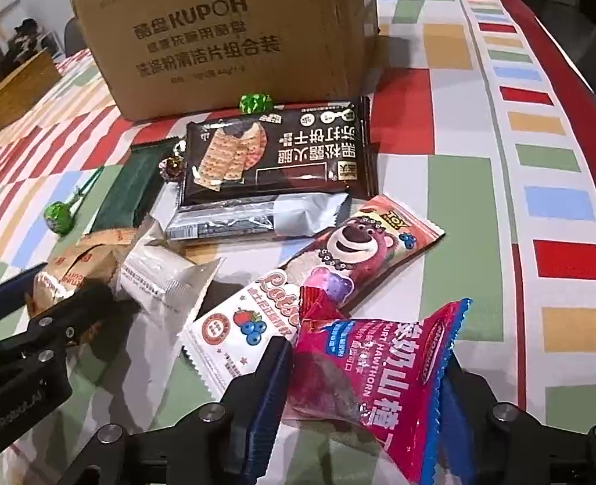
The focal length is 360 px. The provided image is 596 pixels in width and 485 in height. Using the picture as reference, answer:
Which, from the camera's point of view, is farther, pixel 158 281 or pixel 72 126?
pixel 72 126

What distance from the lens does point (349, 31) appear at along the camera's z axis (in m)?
0.204

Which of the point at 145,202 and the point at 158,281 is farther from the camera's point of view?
the point at 145,202

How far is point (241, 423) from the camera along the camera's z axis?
2.95 inches

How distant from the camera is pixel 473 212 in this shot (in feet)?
0.550

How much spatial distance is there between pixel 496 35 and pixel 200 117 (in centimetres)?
30.3

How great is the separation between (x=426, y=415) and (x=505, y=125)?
19.8cm

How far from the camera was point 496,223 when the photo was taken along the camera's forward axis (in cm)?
16.0

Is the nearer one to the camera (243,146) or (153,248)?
(153,248)

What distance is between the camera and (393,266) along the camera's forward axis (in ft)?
0.533

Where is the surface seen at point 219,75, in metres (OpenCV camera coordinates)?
(-0.064, -0.127, 0.253)

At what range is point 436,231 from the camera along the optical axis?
16.5cm

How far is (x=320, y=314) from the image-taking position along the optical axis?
0.127 m

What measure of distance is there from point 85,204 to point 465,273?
0.286 meters

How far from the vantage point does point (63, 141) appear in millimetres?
375

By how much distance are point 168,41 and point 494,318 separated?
0.283 m

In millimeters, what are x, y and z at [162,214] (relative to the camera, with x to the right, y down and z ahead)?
(-90, -18, 227)

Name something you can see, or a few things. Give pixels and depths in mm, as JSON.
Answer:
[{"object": "pink hawthorn packet", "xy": [381, 359], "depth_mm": 98}, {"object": "bear-printed packet", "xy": [341, 272], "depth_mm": 151}]
